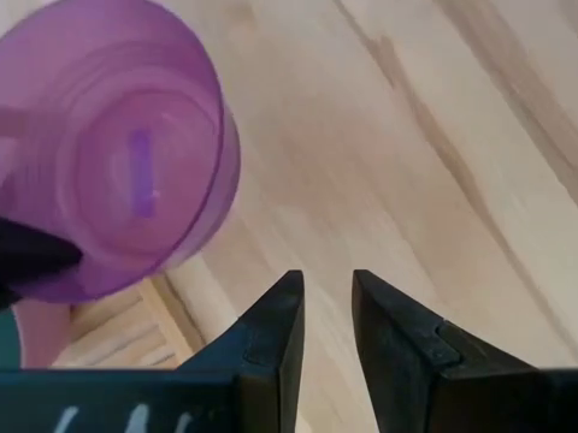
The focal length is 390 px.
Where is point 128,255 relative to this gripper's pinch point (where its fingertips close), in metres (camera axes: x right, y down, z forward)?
(-0.081, -0.004, 0.055)

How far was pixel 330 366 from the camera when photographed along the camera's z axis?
0.286 meters

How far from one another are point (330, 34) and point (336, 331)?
0.205 meters

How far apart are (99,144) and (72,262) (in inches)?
2.15

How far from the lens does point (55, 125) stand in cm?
16.6

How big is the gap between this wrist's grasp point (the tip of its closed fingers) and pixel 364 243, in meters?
0.161

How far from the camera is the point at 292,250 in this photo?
286mm

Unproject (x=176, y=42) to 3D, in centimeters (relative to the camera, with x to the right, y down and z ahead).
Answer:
(-4.5, -7.0, 15.7)

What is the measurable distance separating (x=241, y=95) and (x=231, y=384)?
0.271 metres

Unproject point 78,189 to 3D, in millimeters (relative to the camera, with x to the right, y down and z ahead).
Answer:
(-91, -12, 171)

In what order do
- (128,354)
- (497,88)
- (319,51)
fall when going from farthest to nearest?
(128,354) → (319,51) → (497,88)

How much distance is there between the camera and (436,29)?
0.762ft

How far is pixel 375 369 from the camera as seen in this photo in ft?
0.296

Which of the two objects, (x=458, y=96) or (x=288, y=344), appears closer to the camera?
(x=288, y=344)

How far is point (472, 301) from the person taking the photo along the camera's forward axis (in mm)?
245

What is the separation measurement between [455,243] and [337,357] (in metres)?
0.118

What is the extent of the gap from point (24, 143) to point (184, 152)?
0.208 feet

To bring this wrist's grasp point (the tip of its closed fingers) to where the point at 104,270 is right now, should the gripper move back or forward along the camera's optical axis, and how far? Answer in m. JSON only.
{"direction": "forward", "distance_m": 0.047}

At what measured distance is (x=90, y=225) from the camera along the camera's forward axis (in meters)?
0.170

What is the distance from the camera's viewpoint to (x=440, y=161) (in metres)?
0.241

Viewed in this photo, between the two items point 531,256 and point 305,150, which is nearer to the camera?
point 531,256

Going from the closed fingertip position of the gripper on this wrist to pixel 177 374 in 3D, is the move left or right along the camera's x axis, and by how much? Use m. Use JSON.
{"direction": "left", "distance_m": 0.023}

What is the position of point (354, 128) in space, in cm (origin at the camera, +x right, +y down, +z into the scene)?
(4.4, -5.9, 25.8)

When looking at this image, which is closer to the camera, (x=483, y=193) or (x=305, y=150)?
(x=483, y=193)

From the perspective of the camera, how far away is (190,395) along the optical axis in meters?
0.034

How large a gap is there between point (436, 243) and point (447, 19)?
0.449ft

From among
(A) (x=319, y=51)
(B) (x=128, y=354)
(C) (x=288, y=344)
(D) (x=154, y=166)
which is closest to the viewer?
(C) (x=288, y=344)
